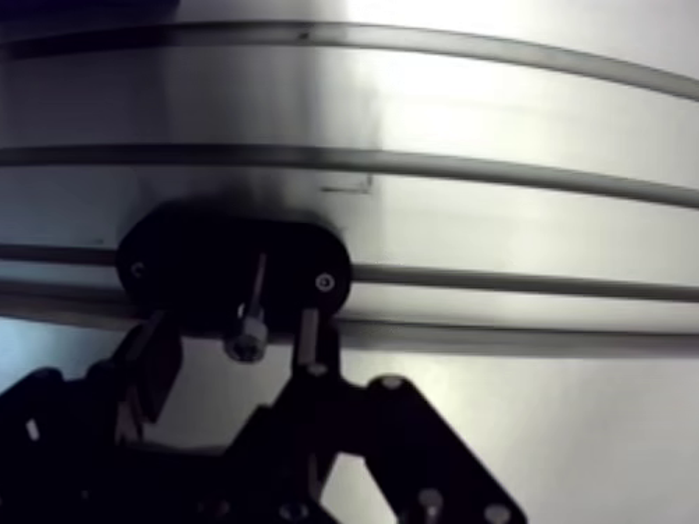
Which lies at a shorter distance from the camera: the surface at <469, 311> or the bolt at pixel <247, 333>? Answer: The bolt at pixel <247, 333>
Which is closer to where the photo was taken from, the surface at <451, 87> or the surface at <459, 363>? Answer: The surface at <451, 87>
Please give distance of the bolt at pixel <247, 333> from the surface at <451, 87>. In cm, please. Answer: Roughly 12.0 centimeters
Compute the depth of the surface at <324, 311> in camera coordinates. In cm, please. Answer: Roughly 22.7 centimeters
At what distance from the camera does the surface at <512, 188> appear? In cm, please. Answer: Roughly 21.3 centimeters
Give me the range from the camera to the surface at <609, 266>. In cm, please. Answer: Roughly 22.8 centimeters
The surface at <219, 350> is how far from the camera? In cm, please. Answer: Roughly 23.9 centimeters
